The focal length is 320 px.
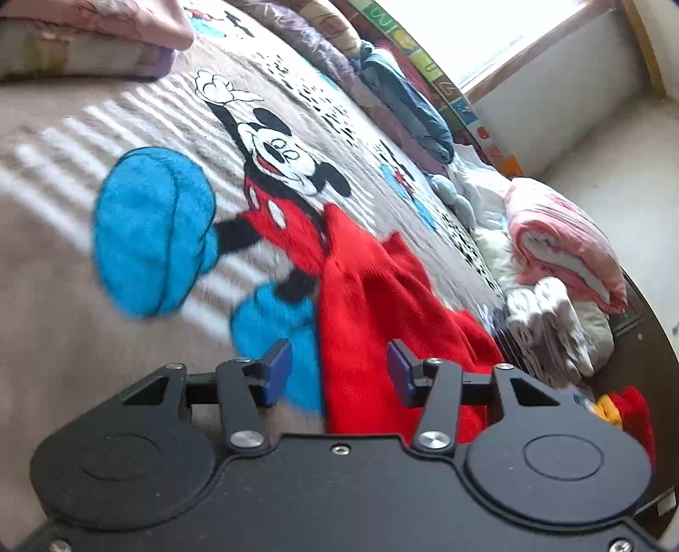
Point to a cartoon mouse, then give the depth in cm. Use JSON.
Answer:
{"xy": [288, 166], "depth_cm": 30.3}

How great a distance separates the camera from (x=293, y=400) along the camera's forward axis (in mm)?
150

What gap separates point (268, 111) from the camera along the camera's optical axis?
1.179 ft

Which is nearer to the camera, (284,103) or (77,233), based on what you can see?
(77,233)

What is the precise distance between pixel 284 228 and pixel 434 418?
0.632 ft

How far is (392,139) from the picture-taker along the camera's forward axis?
3.538 feet

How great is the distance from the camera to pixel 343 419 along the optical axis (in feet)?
0.515

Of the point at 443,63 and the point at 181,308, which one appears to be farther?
the point at 443,63

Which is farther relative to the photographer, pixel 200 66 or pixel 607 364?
pixel 607 364

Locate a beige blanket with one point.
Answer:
(63, 263)

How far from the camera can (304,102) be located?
50.7 cm

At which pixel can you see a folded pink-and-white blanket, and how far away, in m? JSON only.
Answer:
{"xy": [564, 242], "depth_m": 0.865}

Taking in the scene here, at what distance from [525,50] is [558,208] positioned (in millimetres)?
1050

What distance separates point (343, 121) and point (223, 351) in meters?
0.619

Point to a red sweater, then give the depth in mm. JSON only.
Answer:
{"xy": [374, 306], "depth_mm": 233}

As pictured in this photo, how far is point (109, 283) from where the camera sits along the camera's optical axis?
109 millimetres

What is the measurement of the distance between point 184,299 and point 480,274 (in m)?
0.790

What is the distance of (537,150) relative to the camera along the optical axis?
161.2 cm

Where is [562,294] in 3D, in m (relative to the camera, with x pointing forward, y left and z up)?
(0.479, -0.408, -0.038)

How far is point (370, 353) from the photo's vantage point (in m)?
0.200

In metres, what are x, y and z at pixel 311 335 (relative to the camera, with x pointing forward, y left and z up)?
(0.189, 0.018, -0.037)
